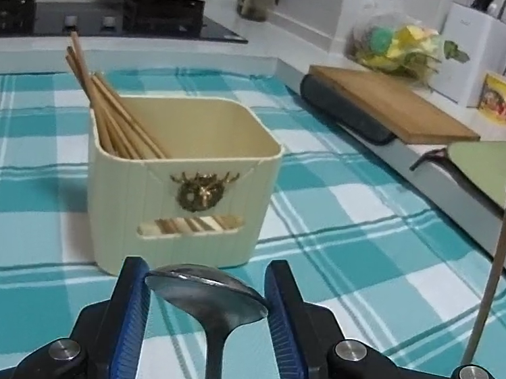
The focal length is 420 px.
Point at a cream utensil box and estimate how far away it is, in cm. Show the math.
Position in the image: (198, 207)
Endpoints: (88, 185), (273, 185)
Apparent size = 273 − 88 = 185 px
Actual size ≈ 15.5 cm
Depth = focal length × actual size / apparent size = 420 × 15.5 / 185 = 35.2 cm
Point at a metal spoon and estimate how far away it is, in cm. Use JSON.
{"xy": [220, 301], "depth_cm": 11.7}
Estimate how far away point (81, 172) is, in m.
0.490
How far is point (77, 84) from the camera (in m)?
0.724
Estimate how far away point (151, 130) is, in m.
0.426
